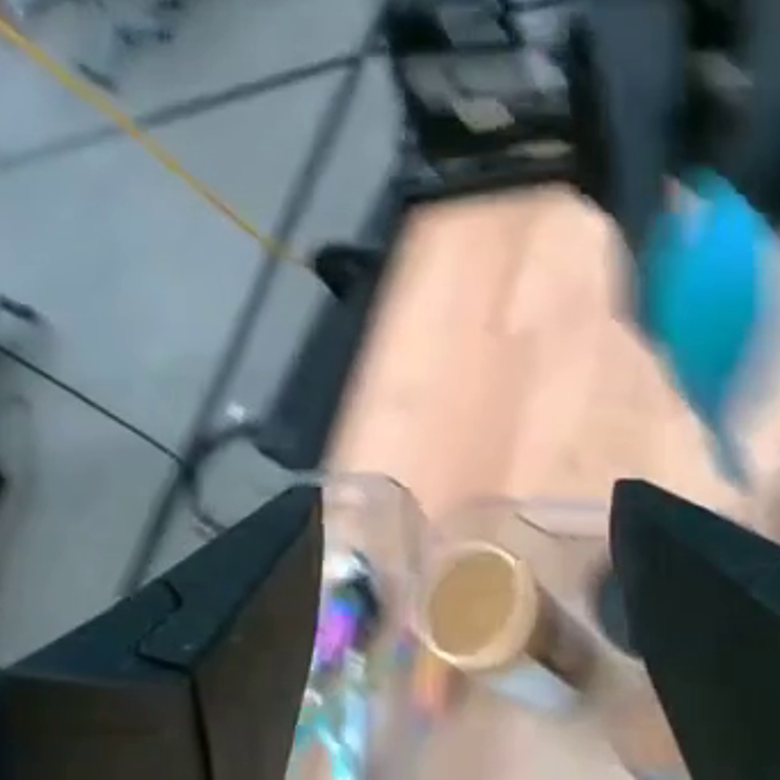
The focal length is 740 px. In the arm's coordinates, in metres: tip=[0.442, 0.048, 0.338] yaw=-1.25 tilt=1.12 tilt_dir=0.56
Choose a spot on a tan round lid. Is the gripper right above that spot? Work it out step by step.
Tan round lid: at (472, 605)
Spot straight below the gripper: below the image
Error right in the image ≈ -0.081 m
Error up in the image ≈ 0.088 m
Image right, in the arm's axes = (cos(yaw), sin(yaw)) = (cos(-1.25), sin(-1.25)) = (0.315, -0.949)
Image up, in the arm's axes = (-sin(yaw), cos(yaw)) = (0.949, 0.315)
Move = error right × image right + error up × image up = -0.081 × (0.315, -0.949) + 0.088 × (0.949, 0.315) = (0.058, 0.105) m
Goal = tip + move = (0.442, 0.048) + (0.058, 0.105) = (0.500, 0.153) m
Length of the move = √(0.058² + 0.105²) = 0.120 m
Lined up (within 0.02 m)? 0.120 ≥ 0.02, so no
